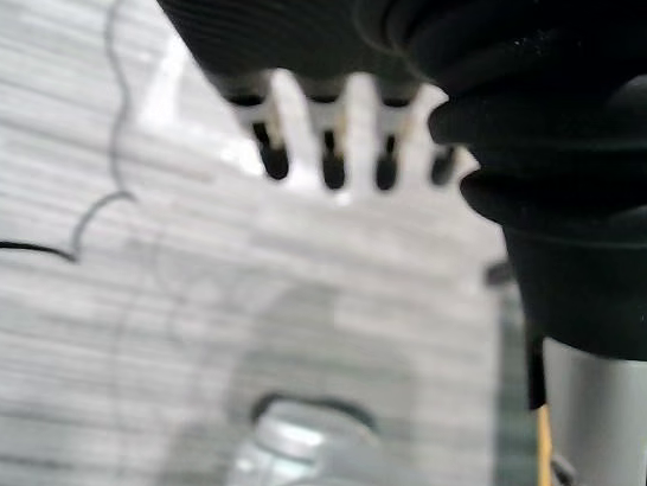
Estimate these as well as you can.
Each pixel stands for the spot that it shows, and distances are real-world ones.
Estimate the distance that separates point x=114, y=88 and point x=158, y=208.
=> 22.9 centimeters
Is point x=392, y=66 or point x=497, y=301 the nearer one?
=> point x=392, y=66
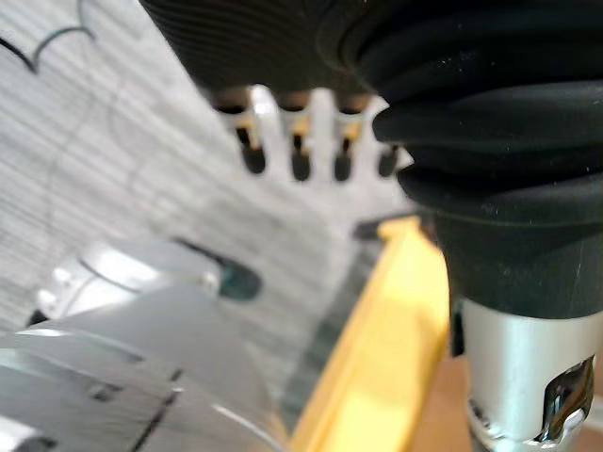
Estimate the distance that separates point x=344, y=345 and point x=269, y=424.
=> 37.6 centimeters
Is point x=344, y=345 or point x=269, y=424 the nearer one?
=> point x=269, y=424
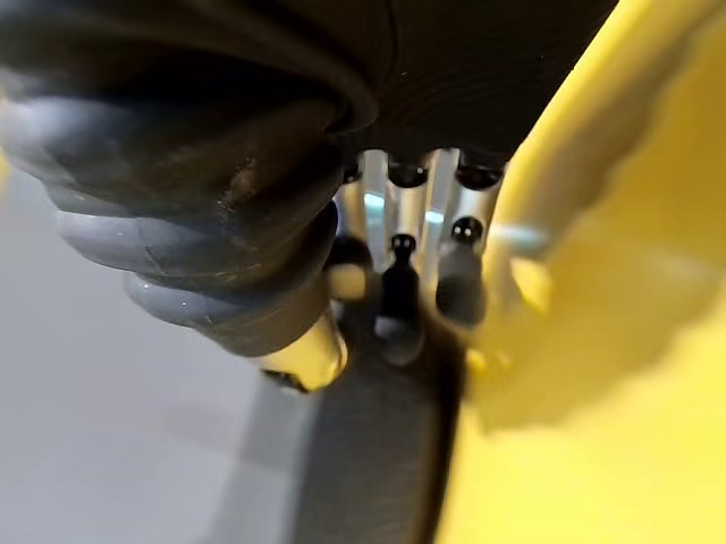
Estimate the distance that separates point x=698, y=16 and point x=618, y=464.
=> 19.1 centimeters
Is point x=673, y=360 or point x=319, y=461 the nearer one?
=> point x=319, y=461
